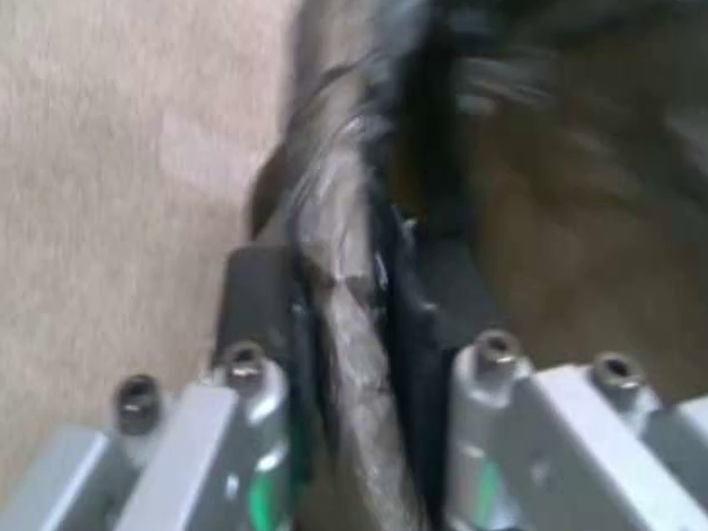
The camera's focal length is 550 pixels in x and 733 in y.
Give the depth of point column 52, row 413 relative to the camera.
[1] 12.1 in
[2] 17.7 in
[1] 12.1 in
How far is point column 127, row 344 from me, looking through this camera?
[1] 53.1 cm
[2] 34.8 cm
[2] 34.8 cm
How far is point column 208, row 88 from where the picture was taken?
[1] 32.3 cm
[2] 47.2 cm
[2] 47.2 cm
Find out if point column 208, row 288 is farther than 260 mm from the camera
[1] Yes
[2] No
[1] Yes
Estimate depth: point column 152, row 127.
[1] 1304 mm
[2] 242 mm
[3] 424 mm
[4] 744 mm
[3] 424 mm
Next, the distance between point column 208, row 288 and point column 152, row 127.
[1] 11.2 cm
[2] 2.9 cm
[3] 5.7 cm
[1] 11.2 cm
